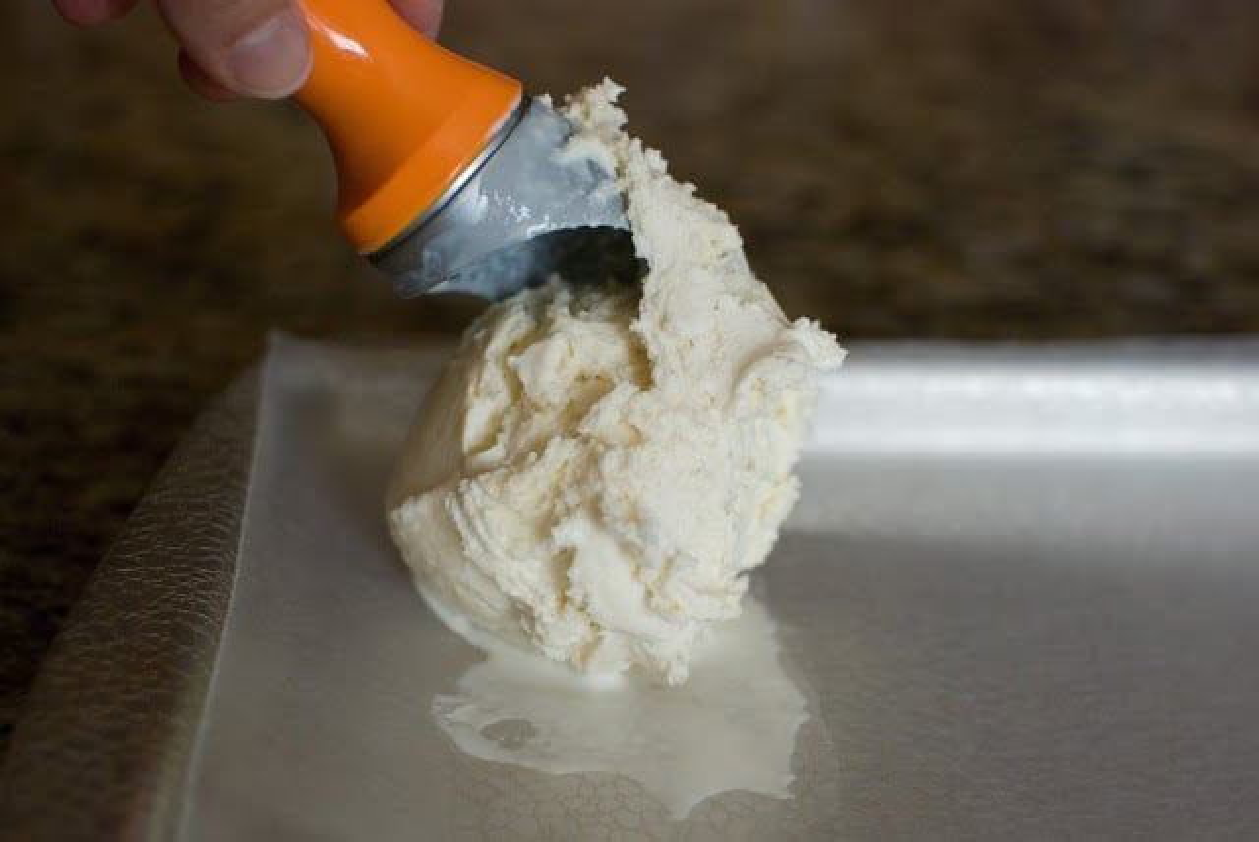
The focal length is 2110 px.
depth reading for the melted ice cream puddle: 33.7 centimeters
depth of the scoop of vanilla ice cream at x=612, y=441: 32.7 centimeters
measured depth of the spot at pixel x=400, y=164: 31.7 centimeters
the metal scoop head at x=516, y=219/the spot at pixel x=823, y=514 farther from lens: The spot at pixel x=823, y=514
the melted ice cream puddle at x=638, y=717–the metal scoop head at x=516, y=219 distance: 8.2 centimeters
depth at the spot at pixel x=119, y=364: 43.6 centimeters
